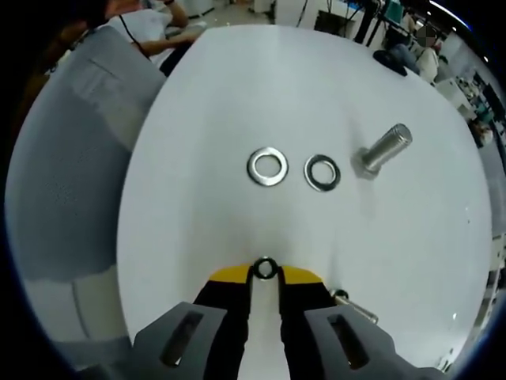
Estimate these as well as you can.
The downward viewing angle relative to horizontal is 73°.
